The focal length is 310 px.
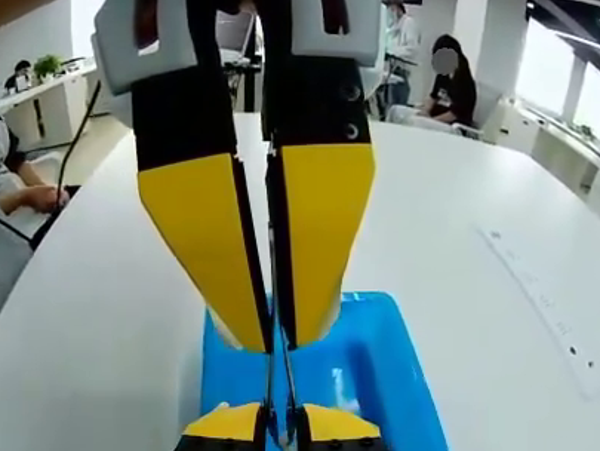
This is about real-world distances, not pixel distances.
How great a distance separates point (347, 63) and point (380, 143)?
0.590m

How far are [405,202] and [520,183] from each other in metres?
0.406

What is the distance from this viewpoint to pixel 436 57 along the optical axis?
1.757 meters

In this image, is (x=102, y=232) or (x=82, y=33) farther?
(x=82, y=33)

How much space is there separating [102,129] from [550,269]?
12.393ft

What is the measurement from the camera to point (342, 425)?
0.264 ft

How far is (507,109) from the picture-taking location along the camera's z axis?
2.668 metres

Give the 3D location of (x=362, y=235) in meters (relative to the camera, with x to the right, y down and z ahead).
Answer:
(0.069, 0.010, 0.345)

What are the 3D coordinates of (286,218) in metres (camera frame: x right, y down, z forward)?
(-0.003, -0.001, 0.067)

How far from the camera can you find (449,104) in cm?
186.9

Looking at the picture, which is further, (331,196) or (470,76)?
(470,76)

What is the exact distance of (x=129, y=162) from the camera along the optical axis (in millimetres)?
463

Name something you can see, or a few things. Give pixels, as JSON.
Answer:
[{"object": "tweezers", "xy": [276, 380]}]

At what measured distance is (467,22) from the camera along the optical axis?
3.079 metres

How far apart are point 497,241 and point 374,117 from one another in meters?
2.093

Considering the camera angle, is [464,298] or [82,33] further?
[82,33]

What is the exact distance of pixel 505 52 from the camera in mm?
3024

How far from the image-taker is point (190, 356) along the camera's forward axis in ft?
0.660
